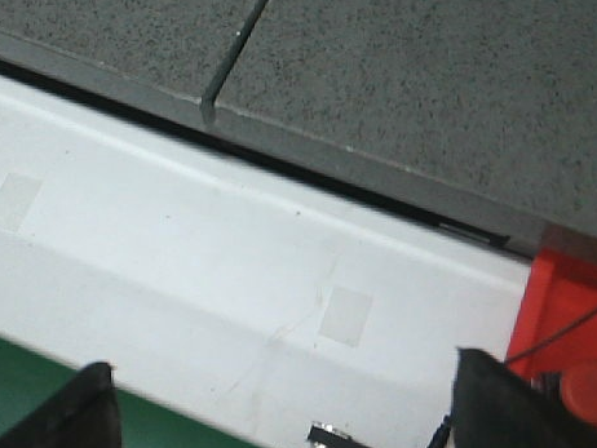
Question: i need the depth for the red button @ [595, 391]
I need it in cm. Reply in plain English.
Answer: The red button @ [595, 391] sits 36.9 centimeters from the camera.

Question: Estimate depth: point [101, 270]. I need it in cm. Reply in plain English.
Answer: The range from the camera to point [101, 270] is 47.7 centimeters.

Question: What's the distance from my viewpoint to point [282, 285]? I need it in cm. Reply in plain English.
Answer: The distance from the camera to point [282, 285] comes out to 47.3 centimeters.

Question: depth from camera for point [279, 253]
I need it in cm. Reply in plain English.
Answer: The image puts point [279, 253] at a depth of 48.3 centimeters.

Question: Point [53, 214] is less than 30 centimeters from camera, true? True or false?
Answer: false

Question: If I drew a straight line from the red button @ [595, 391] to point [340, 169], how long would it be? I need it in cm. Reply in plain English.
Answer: distance from the red button @ [595, 391] to point [340, 169] is roughly 20.4 centimeters

